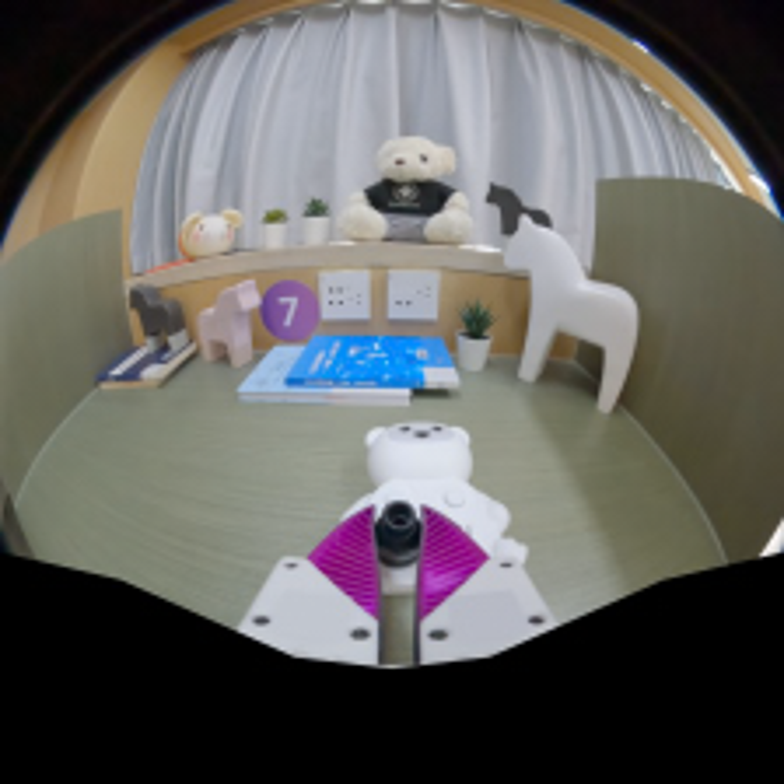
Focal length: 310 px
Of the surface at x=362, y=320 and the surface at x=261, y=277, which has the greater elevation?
It's the surface at x=261, y=277.
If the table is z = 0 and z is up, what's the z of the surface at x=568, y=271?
It's 18.8 centimeters up.
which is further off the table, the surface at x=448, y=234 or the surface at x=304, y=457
It's the surface at x=448, y=234.
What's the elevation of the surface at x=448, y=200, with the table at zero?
It's 28.2 centimeters up.
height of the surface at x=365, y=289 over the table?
It's 11.6 centimeters up.
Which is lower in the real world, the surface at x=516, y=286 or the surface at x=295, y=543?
The surface at x=295, y=543 is lower.
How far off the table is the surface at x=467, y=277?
Its height is 14.3 centimeters.
